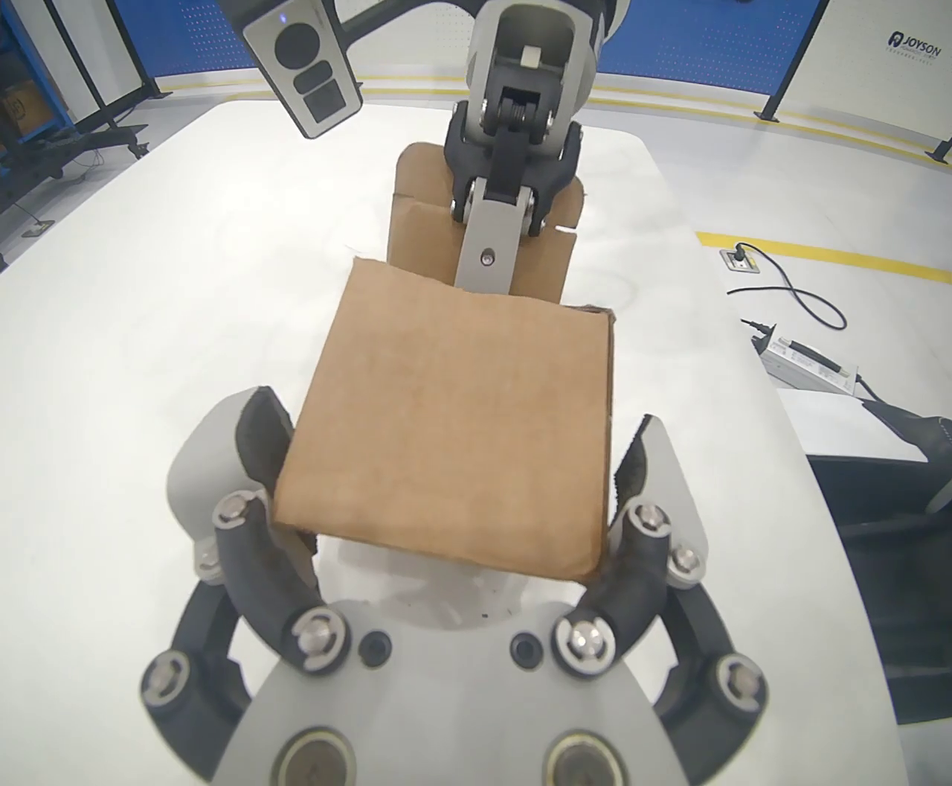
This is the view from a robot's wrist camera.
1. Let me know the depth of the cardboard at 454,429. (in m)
Close to 0.100 meters.
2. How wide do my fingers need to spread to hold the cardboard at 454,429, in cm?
It measures about 8.7 centimeters.
